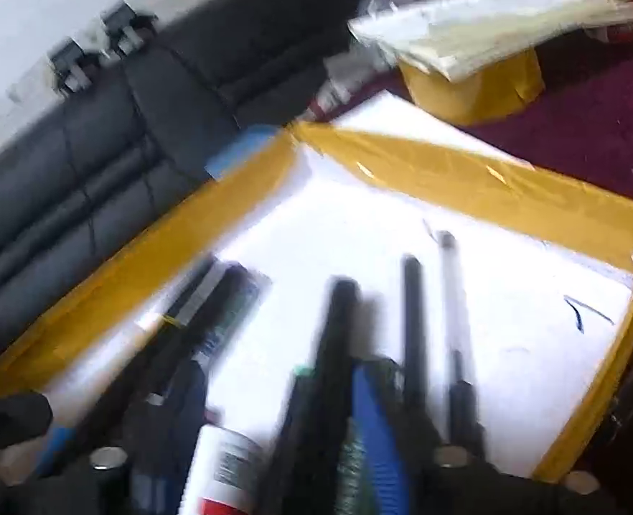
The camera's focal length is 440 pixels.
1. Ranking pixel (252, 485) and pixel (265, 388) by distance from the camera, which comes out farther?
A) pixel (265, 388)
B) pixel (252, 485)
A)
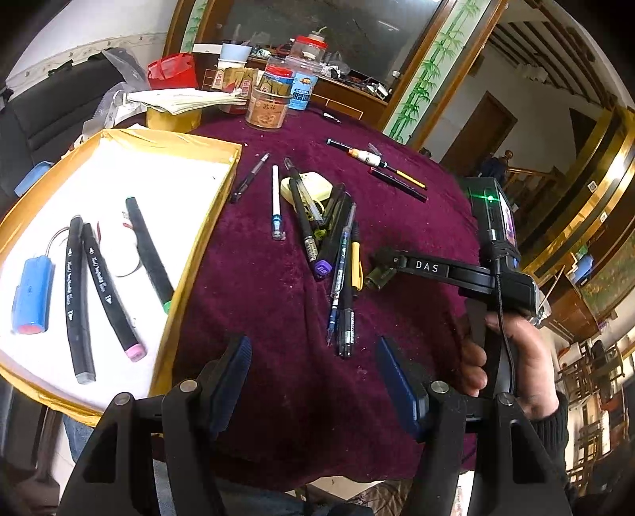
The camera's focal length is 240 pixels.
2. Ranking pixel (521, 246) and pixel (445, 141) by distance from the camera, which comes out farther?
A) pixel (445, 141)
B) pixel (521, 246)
A)
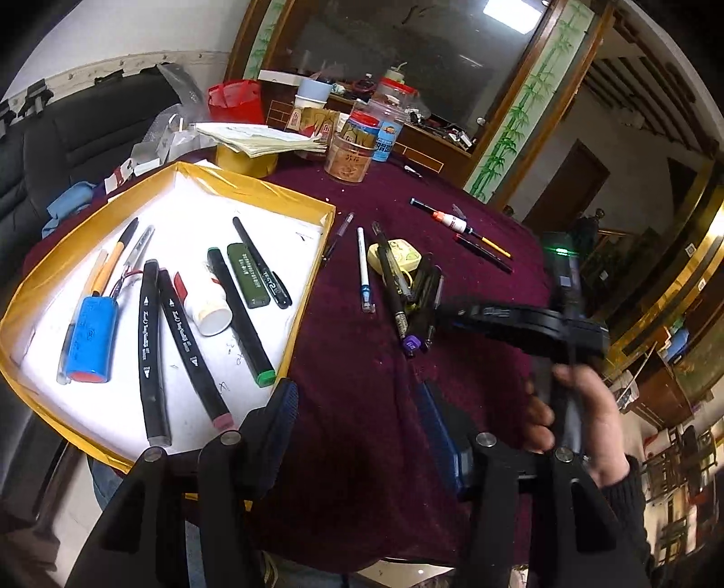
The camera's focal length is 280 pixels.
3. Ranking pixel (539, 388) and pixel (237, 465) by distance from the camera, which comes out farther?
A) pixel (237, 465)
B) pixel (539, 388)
B)
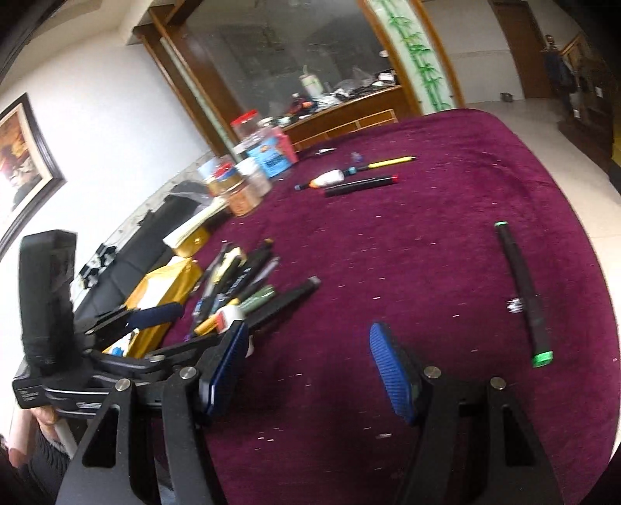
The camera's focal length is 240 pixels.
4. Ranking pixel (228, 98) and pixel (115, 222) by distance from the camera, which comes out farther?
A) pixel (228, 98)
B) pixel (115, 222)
A)
